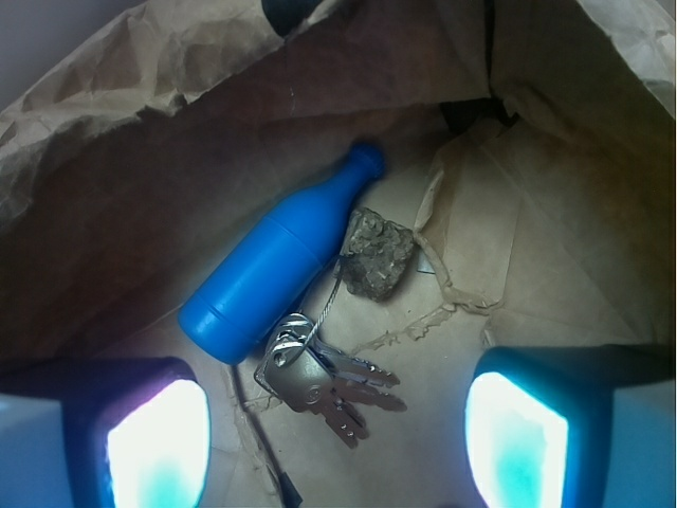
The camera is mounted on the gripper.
Prompt: Find the distance between the silver keys at (323, 376) and the camera.
Response: The silver keys at (323, 376) appear at a camera distance of 143 mm.

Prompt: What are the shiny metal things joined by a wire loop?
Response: A bunch of keys

Prompt: Work out which of the blue bottle at (278, 261) and the point at (198, 278) is closer to the camera.
Response: Looking at the blue bottle at (278, 261) and the point at (198, 278), the camera sits closer to the blue bottle at (278, 261).

Prompt: Which one is more in the foreground, the point at (349, 255) or the point at (234, 212)?
Response: Of the point at (349, 255) and the point at (234, 212), the camera is closer to the point at (349, 255).

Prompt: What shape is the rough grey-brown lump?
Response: It is an irregular, chunky shape with uneven sides.

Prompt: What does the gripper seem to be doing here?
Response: It seems to be reaching into a brown paper bag to pick something out.

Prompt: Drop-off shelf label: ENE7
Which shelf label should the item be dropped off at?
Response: ENE7

